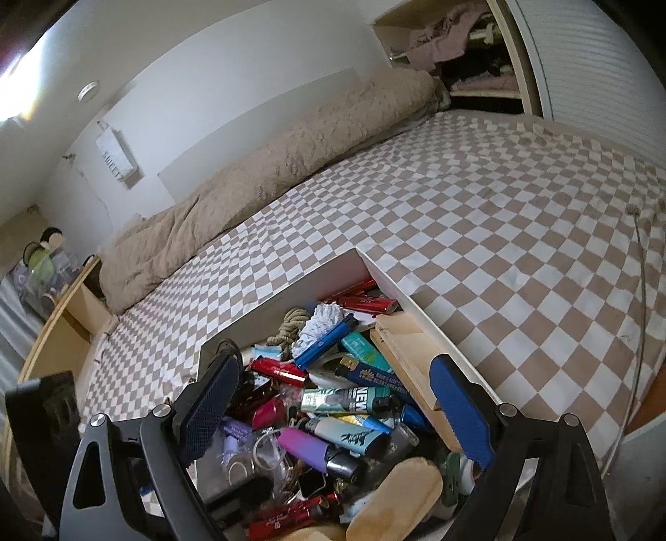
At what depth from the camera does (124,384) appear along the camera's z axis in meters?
0.56

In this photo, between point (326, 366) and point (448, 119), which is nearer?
point (326, 366)

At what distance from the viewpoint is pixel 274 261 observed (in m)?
0.63

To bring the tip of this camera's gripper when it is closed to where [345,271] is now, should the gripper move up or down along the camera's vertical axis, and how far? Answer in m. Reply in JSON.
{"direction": "up", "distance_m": 0.057}

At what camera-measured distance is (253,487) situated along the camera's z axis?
0.09 metres

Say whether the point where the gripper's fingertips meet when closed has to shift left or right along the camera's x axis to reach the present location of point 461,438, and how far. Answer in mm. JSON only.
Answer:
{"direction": "right", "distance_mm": 44}

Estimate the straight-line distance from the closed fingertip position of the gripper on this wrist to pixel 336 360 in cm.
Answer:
12.6

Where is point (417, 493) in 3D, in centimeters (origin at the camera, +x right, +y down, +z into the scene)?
(5.3, 13.4, 12.0)

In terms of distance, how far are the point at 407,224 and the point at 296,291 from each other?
0.28 meters

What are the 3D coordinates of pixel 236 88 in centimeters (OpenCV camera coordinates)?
(-47.7, -95.2, 89.3)

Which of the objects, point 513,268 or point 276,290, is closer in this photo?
point 513,268

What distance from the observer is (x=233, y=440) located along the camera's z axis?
0.772ft

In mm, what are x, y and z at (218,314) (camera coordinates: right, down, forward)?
(-284, 68, 575)

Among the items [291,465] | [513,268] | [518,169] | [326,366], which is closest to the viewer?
[291,465]

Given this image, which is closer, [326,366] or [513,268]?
[326,366]

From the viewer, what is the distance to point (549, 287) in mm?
250

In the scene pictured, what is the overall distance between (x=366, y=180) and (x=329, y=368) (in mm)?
636

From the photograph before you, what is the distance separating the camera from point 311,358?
0.25 meters

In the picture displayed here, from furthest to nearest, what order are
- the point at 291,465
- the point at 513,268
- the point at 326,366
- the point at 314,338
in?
the point at 513,268 → the point at 314,338 → the point at 326,366 → the point at 291,465

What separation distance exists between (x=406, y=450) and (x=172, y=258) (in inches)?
44.48

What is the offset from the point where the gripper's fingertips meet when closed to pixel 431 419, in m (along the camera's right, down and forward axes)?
(0.070, 0.062, 0.035)

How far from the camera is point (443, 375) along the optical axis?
9.6 centimetres

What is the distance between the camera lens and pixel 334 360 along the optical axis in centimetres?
25.1

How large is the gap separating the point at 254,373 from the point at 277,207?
0.74m

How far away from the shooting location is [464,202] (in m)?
0.46

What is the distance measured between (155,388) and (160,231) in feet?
2.49

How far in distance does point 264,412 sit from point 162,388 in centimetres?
42.6
